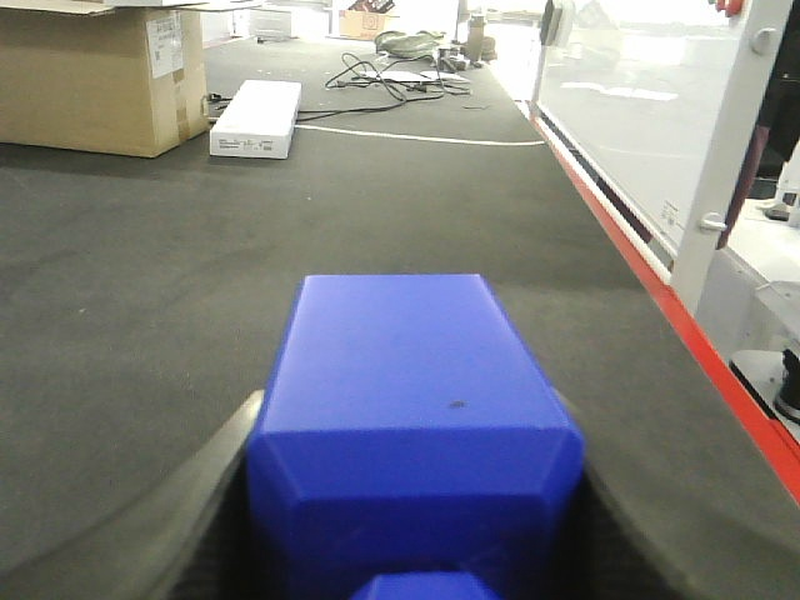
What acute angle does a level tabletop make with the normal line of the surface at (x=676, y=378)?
90 deg

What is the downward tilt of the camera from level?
28 deg

